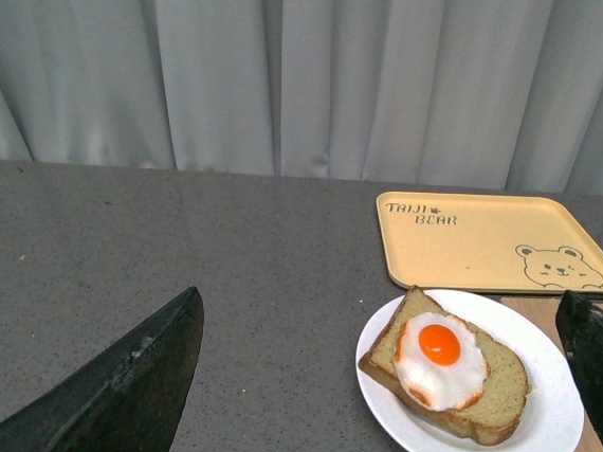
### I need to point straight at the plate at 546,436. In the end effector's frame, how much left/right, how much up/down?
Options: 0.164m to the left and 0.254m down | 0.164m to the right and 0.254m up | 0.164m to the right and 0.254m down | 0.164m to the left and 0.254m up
0.164m to the right and 0.254m down

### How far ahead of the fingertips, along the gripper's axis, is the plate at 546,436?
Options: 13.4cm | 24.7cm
13.4cm

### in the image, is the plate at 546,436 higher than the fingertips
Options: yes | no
no

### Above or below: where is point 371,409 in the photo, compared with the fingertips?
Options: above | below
below

